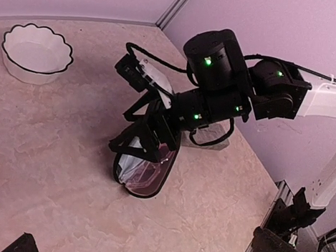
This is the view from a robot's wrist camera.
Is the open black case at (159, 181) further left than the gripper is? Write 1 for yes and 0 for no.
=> 0
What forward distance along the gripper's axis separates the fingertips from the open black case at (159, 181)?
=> 25.6 cm
